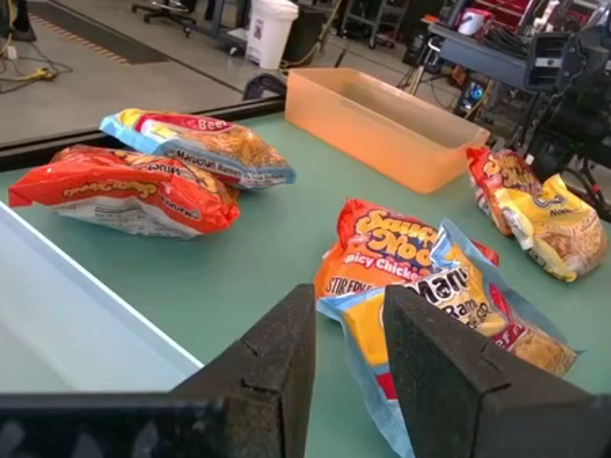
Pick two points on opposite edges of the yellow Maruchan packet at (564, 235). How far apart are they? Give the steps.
True size: about 10.8 cm
Edges: (521, 191), (595, 266)
Size in the image = sqrt((595 - 521)^2 + (266 - 191)^2) = 105 px
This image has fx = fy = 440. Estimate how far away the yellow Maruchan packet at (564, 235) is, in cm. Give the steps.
Depth = focal length * true size / size in the image = 440 * 10.8 / 105 = 45.3 cm
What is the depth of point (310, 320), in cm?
8.6
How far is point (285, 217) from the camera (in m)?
0.40
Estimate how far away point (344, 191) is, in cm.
48.1
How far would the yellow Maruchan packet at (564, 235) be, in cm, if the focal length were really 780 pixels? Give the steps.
Depth = focal length * true size / size in the image = 780 * 10.8 / 105 = 80.2 cm
